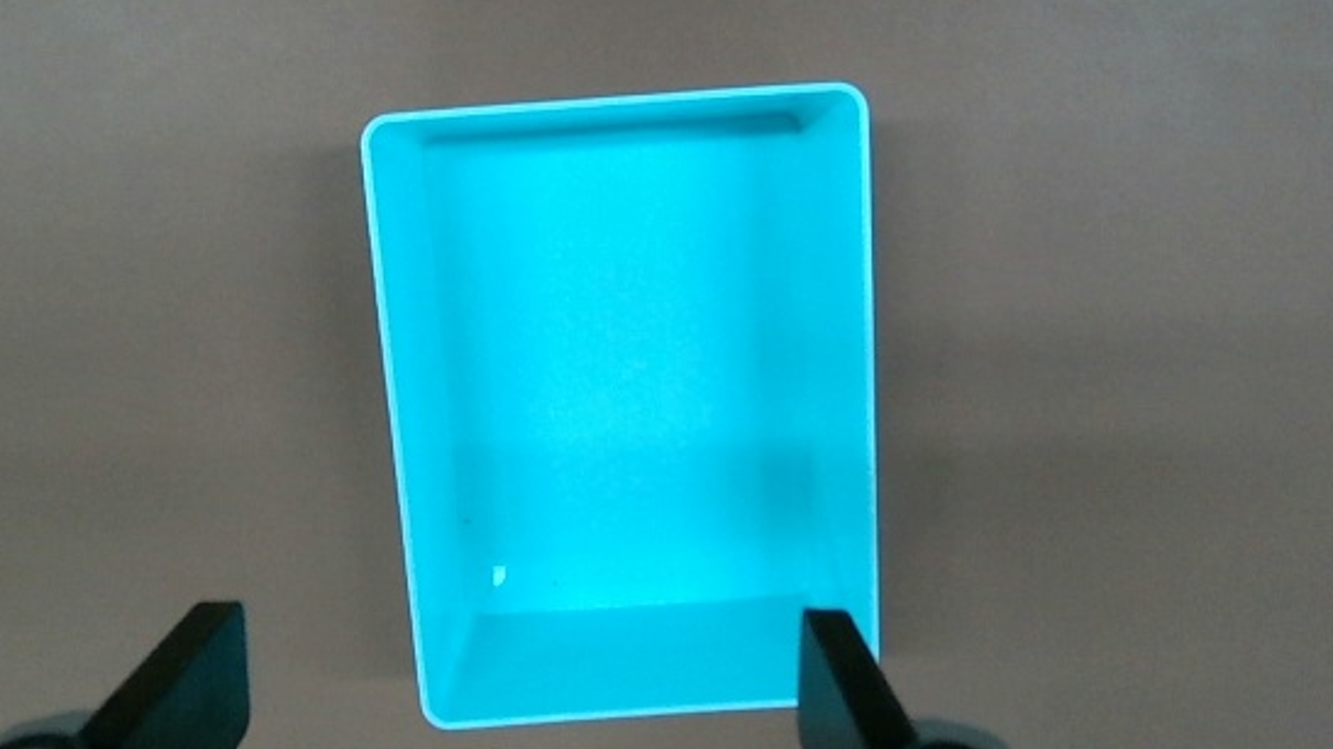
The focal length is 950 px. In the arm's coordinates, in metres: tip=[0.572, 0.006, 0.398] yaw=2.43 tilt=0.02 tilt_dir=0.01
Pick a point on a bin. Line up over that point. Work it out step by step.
Bin: pixel (614, 106)
Spot straight below the gripper: (577, 300)
Offset right in the picture: about 0.021 m
Offset up in the picture: about 0.108 m
Picture right, in the arm's axes = (cos(yaw), sin(yaw)) = (cos(2.43), sin(2.43)) = (-0.757, 0.653)
Picture up, in the arm's axes = (-sin(yaw), cos(yaw)) = (-0.653, -0.757)
Move = offset right * picture right + offset up * picture up = 0.021 * (-0.757, 0.653) + 0.108 * (-0.653, -0.757) = (-0.086, -0.068) m
Goal = tip + move = (0.572, 0.006) + (-0.086, -0.068) = (0.486, -0.062) m
Distance to move = sqrt((-0.086)^2 + (-0.068)^2) = 0.110 m
Lined up before the move (within 0.02 m)? 0.110 >= 0.02, so no
